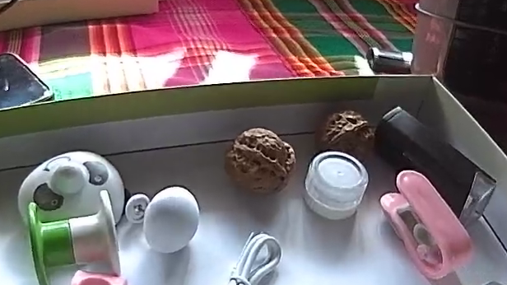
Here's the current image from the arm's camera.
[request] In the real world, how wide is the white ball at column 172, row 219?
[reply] 2.1 centimetres
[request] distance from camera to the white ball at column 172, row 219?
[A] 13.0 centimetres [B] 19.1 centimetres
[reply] [B]
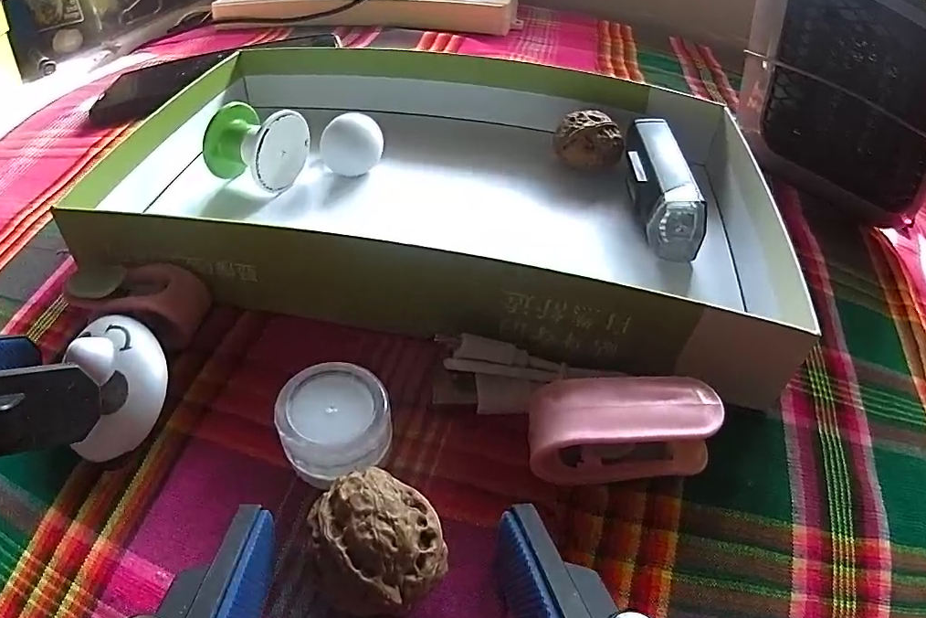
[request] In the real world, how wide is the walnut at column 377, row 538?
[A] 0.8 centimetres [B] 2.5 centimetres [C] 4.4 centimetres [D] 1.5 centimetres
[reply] [B]
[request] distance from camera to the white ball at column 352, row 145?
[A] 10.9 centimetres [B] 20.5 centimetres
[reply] [B]
